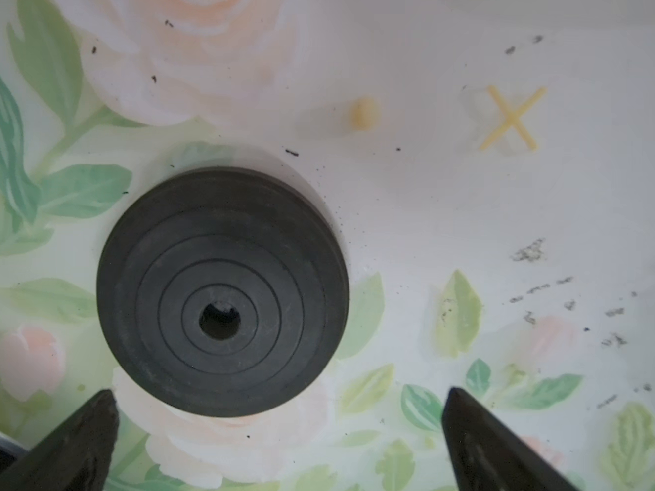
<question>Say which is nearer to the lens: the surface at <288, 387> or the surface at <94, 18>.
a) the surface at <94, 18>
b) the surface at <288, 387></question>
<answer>a)</answer>
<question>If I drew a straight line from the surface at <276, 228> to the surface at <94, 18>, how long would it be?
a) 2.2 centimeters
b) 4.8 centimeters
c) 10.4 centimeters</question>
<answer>c)</answer>
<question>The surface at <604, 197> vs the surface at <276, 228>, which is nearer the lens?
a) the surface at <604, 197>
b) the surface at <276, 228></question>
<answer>b)</answer>
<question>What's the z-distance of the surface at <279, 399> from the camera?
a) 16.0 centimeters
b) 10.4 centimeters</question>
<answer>a)</answer>
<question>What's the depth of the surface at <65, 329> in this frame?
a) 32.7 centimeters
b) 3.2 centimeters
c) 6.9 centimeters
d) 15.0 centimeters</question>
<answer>d)</answer>
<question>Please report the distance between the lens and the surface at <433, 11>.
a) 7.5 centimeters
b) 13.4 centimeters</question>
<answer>b)</answer>
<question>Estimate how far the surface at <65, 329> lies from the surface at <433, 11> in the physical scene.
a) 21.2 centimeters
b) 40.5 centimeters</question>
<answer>a)</answer>
